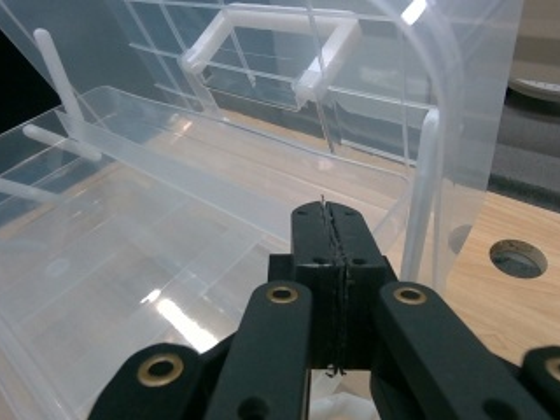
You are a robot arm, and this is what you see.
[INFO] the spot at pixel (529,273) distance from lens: 34.4 cm
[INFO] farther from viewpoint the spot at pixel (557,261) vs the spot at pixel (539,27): the spot at pixel (539,27)
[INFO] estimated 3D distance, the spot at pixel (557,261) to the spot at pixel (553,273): 1.7 cm
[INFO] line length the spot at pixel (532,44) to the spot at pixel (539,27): 5.1 cm
